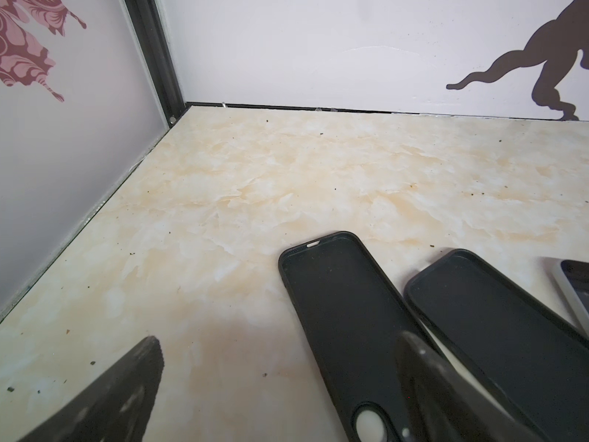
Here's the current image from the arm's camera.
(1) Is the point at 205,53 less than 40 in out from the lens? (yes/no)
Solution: yes
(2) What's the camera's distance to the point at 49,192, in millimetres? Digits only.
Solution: 251
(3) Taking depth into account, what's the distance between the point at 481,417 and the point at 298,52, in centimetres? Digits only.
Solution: 43
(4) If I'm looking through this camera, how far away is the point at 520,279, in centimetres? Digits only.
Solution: 21
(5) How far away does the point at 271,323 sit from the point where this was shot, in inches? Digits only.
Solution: 7
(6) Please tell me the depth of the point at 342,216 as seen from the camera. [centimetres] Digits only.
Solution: 25
